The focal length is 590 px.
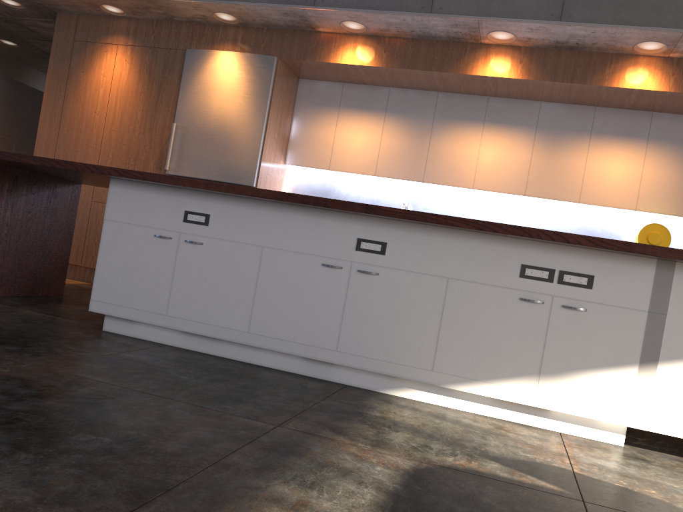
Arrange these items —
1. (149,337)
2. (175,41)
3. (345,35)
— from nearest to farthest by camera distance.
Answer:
1. (149,337)
2. (345,35)
3. (175,41)

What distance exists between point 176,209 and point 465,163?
10.2 ft

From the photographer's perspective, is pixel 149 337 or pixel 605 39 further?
pixel 605 39

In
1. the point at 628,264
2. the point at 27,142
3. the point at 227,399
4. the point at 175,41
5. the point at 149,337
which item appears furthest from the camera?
the point at 27,142

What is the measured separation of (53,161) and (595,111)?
4.45 m

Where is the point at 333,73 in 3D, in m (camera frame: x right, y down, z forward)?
(-0.32, -1.90, 5.72)

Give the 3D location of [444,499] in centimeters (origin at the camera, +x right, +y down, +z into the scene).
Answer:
(23, 69, 177)

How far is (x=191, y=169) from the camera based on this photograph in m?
5.67

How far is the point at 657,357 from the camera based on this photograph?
2.76m

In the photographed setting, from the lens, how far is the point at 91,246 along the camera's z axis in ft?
19.6

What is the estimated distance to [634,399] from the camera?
2.78 metres

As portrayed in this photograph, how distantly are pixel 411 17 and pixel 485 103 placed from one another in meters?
1.20

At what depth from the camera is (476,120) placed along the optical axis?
5644 millimetres

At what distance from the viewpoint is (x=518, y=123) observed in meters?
5.55

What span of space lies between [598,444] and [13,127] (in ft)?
24.3

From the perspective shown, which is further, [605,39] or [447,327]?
[605,39]

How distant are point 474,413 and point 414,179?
320cm

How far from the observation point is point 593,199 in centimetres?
537

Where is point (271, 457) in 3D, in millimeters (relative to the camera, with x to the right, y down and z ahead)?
(-300, 599, 1873)

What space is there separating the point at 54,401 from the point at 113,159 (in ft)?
14.5

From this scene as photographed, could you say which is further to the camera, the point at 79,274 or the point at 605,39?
the point at 79,274

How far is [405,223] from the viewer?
121 inches

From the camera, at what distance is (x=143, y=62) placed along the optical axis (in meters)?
5.90
